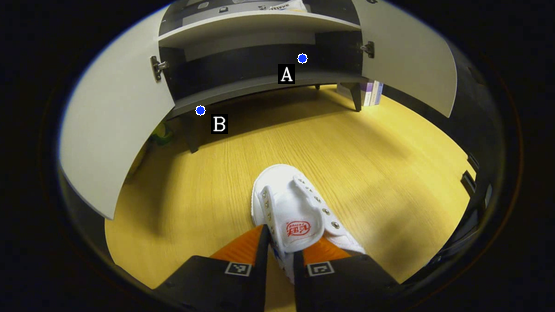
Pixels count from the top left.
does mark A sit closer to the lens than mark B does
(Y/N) N
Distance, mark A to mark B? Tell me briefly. 42.0 cm or so.
